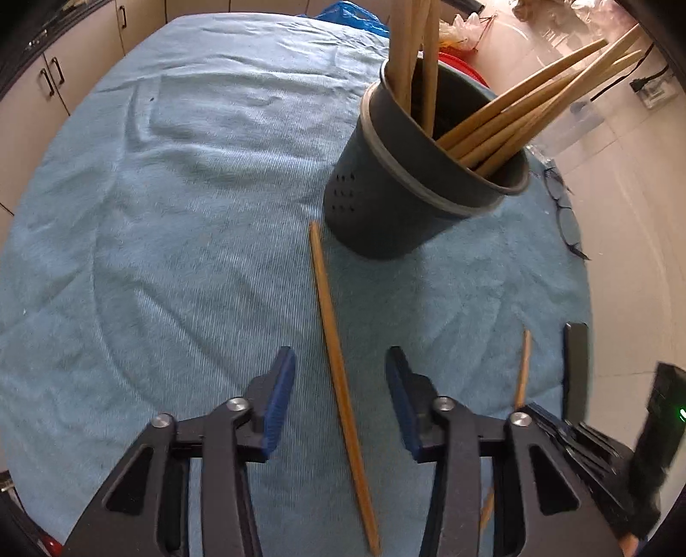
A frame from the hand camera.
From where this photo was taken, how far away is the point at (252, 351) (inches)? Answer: 5.3 inches
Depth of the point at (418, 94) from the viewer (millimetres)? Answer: 100 millimetres
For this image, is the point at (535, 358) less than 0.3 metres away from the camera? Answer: Yes
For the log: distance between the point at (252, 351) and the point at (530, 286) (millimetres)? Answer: 251 millimetres
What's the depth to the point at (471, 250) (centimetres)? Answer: 19.7 centimetres
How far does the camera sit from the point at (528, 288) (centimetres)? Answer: 21.1 centimetres
